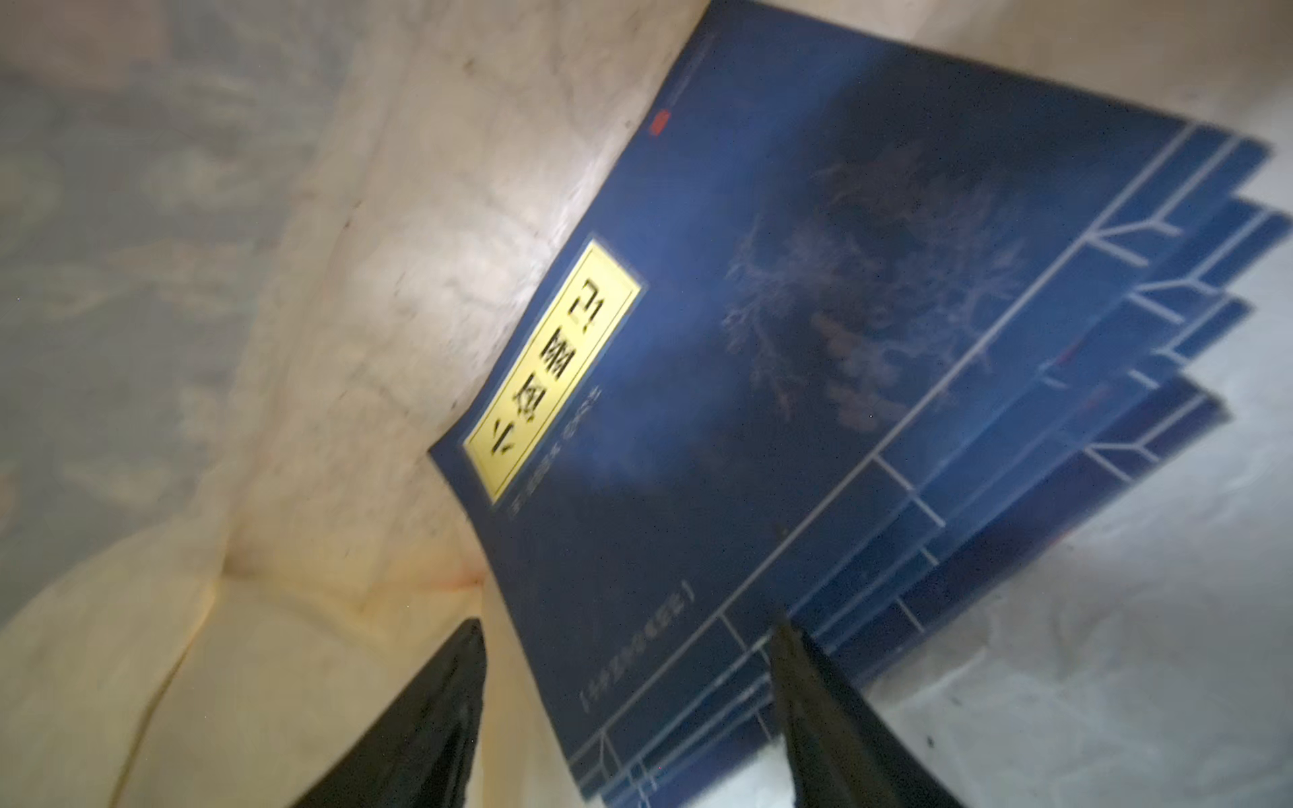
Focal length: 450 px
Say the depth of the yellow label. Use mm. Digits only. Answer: 143
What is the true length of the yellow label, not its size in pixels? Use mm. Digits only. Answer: 86
